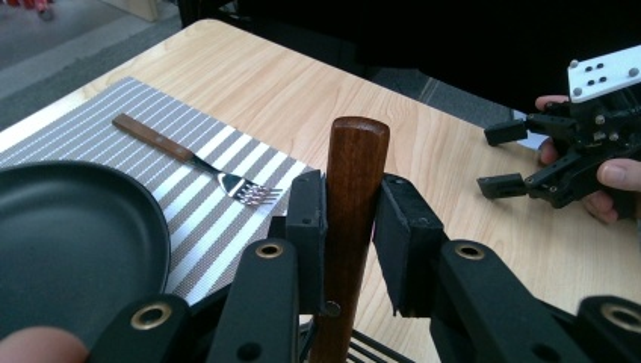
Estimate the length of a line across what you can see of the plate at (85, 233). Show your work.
True span: about 14.4 cm
Edges: (84, 162), (84, 341)
Apparent span = 341 - 162 = 179 px
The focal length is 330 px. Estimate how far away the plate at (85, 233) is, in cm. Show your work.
Distance from the camera = focal length * true span / apparent span = 330 * 14.4 / 179 = 26.5 cm
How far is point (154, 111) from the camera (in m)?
0.366
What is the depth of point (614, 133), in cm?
25.6
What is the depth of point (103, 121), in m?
0.350
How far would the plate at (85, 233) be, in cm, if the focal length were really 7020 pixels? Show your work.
Distance from the camera = focal length * true span / apparent span = 7020 * 14.4 / 179 = 564.7 cm
